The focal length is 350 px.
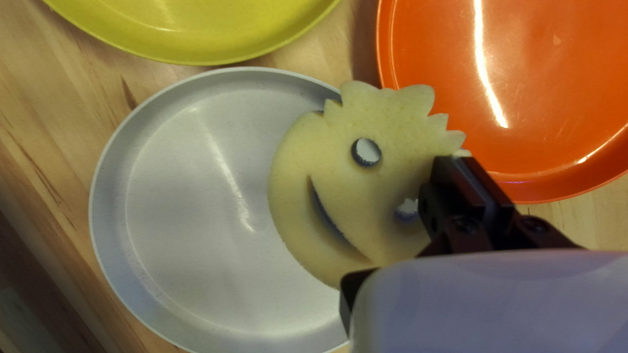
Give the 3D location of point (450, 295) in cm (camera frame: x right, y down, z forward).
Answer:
(2.7, 2.2, 7.0)

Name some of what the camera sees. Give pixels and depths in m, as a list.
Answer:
- whitish plate (176, 216): 0.283 m
- yellow face-shaped sponge (340, 189): 0.161 m

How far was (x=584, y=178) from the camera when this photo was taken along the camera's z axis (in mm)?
275

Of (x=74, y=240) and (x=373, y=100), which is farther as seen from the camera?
(x=74, y=240)

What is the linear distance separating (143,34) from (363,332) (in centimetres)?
24.4

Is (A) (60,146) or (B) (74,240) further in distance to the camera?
(B) (74,240)

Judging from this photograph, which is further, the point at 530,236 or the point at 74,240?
the point at 74,240

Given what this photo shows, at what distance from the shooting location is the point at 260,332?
323 millimetres

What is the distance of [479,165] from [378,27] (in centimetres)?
13.0

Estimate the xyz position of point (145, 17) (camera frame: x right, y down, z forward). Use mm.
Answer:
(-113, -112, 235)

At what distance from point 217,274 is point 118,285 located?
7.6 centimetres

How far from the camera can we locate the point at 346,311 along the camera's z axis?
0.095 meters

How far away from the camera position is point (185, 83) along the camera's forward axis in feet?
0.758

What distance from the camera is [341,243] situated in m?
0.169

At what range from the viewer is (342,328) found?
1.026ft

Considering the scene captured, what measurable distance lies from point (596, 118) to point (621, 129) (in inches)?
0.92

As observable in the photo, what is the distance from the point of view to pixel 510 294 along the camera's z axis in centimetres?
6.9

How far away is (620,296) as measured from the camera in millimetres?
68
